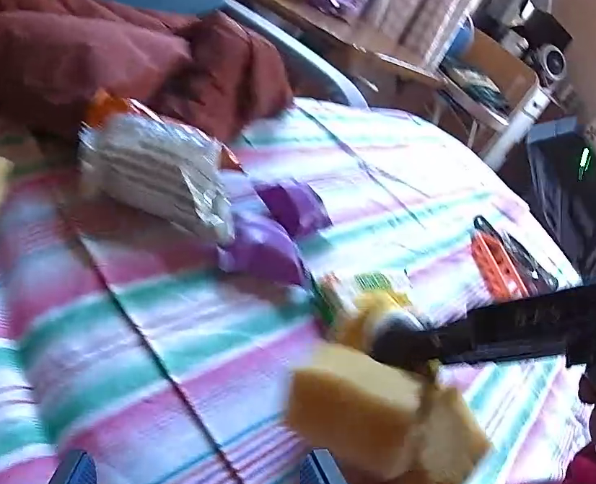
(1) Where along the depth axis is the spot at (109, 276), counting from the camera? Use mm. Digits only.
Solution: 239
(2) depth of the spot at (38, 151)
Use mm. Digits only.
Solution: 284
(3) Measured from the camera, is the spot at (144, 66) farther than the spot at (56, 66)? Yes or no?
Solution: yes
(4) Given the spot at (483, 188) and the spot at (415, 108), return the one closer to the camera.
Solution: spot at (483, 188)
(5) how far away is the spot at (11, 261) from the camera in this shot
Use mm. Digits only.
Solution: 220
